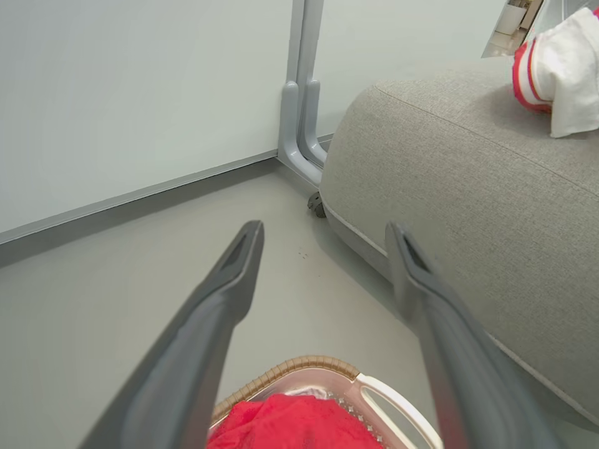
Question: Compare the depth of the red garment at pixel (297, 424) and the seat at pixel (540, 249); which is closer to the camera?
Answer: In the comparison between the red garment at pixel (297, 424) and the seat at pixel (540, 249), the closer to the camera is the red garment.

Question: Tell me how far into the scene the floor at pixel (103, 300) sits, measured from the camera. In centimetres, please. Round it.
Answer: In this image, the depth of the floor at pixel (103, 300) is roughly 48 centimetres.

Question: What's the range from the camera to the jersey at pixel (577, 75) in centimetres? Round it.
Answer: The jersey at pixel (577, 75) appears at a camera distance of 27 centimetres.

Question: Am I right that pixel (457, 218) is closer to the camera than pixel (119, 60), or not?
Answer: yes

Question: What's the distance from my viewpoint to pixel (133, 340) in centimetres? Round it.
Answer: The photo places pixel (133, 340) at a depth of 44 centimetres.

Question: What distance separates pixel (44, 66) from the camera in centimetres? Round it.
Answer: Measured from the camera, pixel (44, 66) is 38 centimetres away.

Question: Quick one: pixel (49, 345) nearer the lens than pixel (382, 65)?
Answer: yes

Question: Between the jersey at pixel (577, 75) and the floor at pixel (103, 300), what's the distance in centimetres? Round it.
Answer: The jersey at pixel (577, 75) and the floor at pixel (103, 300) sit about 67 centimetres from each other.

